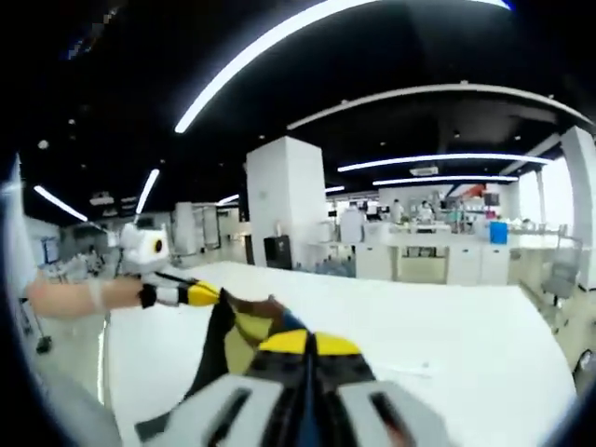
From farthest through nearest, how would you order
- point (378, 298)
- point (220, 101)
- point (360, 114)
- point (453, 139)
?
point (453, 139) > point (360, 114) > point (220, 101) > point (378, 298)

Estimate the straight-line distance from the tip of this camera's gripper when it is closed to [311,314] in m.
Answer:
0.61

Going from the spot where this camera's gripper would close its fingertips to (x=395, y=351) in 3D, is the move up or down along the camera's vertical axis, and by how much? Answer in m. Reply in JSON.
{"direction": "down", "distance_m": 0.241}

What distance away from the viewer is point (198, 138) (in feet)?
8.59

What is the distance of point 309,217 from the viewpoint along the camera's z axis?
3.19 m

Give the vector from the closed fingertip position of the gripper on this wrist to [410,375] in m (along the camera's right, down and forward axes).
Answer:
(0.220, 0.251, 0.185)

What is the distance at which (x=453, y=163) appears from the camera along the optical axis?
14.521 feet

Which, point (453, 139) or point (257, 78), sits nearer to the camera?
point (257, 78)

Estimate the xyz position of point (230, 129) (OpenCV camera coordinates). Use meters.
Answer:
(-1.246, -1.778, 2.634)

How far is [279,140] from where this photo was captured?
290.1 cm

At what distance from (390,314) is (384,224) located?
1.91 metres

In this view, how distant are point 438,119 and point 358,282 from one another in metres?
3.33

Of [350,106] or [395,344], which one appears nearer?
[395,344]

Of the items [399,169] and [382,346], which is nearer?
[382,346]

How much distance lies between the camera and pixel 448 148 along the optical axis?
11.094ft

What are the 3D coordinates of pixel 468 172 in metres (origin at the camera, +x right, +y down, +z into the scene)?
(5.279, -2.176, 4.471)

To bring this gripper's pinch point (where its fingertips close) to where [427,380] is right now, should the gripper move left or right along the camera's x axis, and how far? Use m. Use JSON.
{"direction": "right", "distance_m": 0.252}

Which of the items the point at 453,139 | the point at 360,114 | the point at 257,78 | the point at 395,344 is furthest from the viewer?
the point at 453,139

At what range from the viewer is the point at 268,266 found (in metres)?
2.97

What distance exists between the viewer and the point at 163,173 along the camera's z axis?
3529 mm

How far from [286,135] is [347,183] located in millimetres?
2892

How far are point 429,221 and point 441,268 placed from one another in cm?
217.0

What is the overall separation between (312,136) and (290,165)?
92.9cm

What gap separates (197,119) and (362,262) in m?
3.07

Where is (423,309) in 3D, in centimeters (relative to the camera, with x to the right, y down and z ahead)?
(43.1, 26.2, 60.0)

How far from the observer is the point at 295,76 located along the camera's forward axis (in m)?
1.65

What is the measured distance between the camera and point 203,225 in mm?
5283
